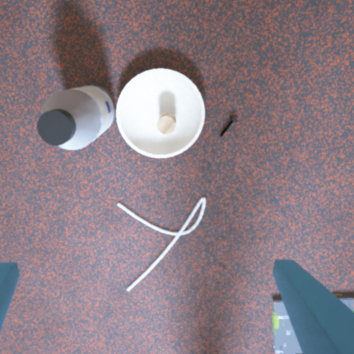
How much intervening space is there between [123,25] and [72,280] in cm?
35.2

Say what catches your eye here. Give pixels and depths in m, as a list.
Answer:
- cylinder (166, 122): 0.367 m
- bowl (154, 102): 0.394 m
- bolt (229, 124): 0.400 m
- bottle (77, 117): 0.289 m

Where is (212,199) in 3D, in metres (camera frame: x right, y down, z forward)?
(0.045, 0.029, 0.436)

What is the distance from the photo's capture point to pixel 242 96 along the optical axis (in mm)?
396

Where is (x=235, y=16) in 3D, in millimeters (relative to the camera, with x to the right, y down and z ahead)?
(63, -174, 369)

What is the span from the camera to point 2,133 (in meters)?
0.41

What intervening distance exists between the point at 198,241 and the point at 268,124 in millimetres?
175

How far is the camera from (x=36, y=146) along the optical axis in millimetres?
416

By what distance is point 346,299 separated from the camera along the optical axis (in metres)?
0.47

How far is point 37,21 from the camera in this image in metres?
0.37

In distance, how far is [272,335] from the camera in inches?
19.63

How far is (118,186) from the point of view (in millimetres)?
432

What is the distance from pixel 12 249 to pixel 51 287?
7.9 centimetres

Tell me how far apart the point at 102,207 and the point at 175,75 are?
7.66 inches

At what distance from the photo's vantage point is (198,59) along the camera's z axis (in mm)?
383
